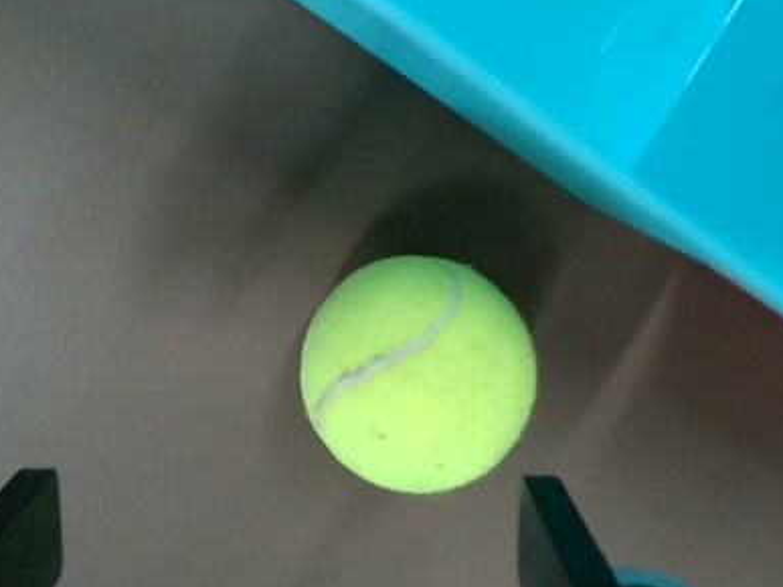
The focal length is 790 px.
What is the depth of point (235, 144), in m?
0.244
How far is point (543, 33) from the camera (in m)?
0.259
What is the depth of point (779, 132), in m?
0.218
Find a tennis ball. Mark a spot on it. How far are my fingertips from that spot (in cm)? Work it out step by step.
Where the fingertips would meet: pixel (295, 492), depth ≈ 16.4 cm
Tennis ball: pixel (415, 351), depth ≈ 20.5 cm
Ahead = object depth - fingertip depth = 20.5 - 16.4 = 4.1 cm
Right of the fingertips ≈ 2.9 cm
Down from the fingertips ≈ -2.2 cm
Distance = sqrt(ahead^2 + right^2 + down^2) = sqrt(4.1^2 + 2.9^2 + (-2.2)^2) = 5.5 cm
